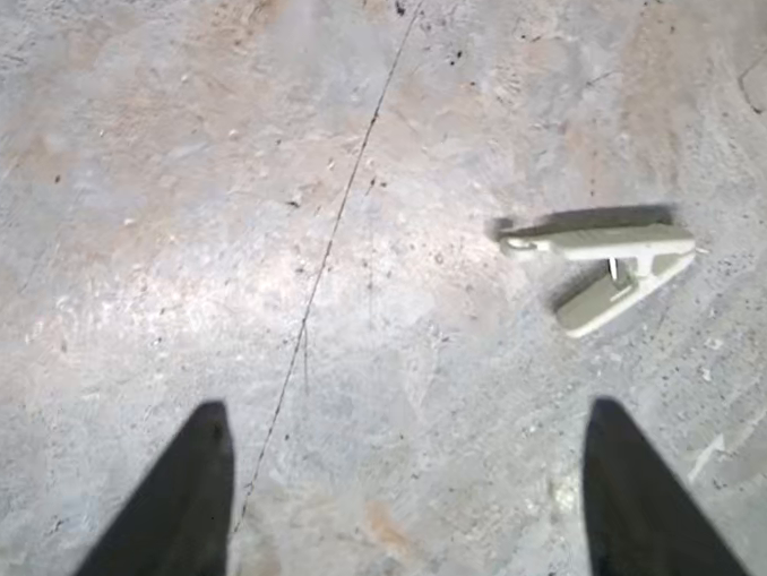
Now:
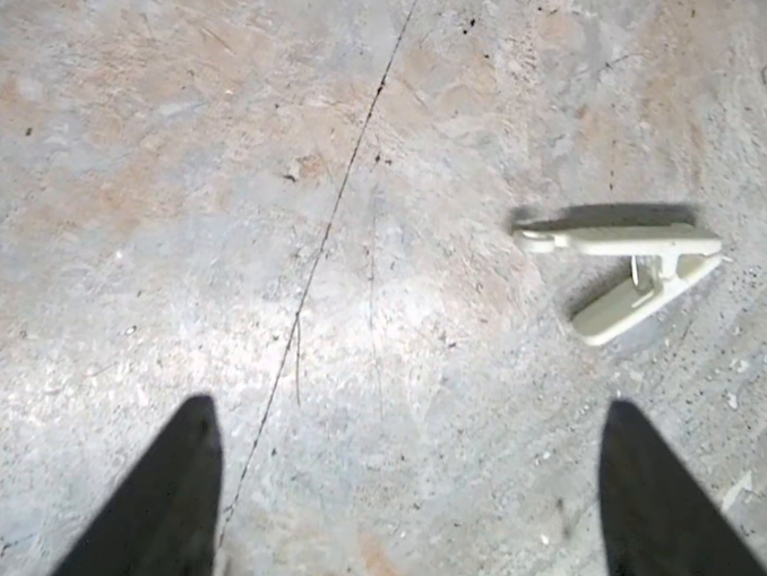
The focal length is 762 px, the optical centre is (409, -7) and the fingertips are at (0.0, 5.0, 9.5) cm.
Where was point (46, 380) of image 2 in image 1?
[86, 388]
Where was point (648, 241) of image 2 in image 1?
[625, 244]
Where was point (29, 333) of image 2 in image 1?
[69, 349]
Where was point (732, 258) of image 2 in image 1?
[708, 250]
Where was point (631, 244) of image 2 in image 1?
[609, 247]
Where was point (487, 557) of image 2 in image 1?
[479, 515]
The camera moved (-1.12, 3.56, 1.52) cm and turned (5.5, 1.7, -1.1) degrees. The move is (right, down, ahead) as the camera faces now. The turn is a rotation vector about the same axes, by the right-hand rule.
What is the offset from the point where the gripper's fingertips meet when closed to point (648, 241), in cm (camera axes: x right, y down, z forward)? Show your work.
Same point in image 1: (625, 244)
Lens distortion: small
With the camera's turn undone = (625, 244) rotated by (-5.5, -1.7, 1.1) degrees = (603, 330)
Disparity in y = 330 − 241 = 89 px
Pixels from centre = 330 − (-7) = 337 px
Depth = (focal length × move down − pixels from centre × move ahead) ÷ disparity = (762 × 3.56 − 337 × 1.52) ÷ 89 = (2712.72 − 512.24) ÷ 89 = 2200.48 ÷ 89 = 24.7 cm
Right of the camera ≈ 7.8 cm
Down from the camera ≈ 7.5 cm
From the fingertips = (right, down, depth) − fingertips = (7.8, 7.5, 24.7) − (0.0, 5.0, 9.5) = (7.8, 2.5, 15.2) cm
Between the fingers? no
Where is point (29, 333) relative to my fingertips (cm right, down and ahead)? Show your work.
Same point in image 1: (69, 349)
Lens distortion: small
With the camera's turn undone = (69, 349) rotated by (-5.5, -1.7, 1.1) degrees = (15, 441)
Disparity in y = 441 − 333 = 108 px
Pixels from centre = 441 − (-7) = 448 px
Depth = (focal length × move down − pixels from centre × move ahead) ÷ disparity = (762 × 3.56 − 448 × 1.52) ÷ 108 = (2712.72 − 680.96) ÷ 108 = 2031.76 ÷ 108 = 18.8 cm
Right of the camera ≈ -9.4 cm
Down from the camera ≈ 7.8 cm
From the fingertips = (right, down, depth) − fingertips = (-9.4, 7.8, 18.8) − (0.0, 5.0, 9.5) = (-9.4, 2.8, 9.3) cm
Between the fingers? no
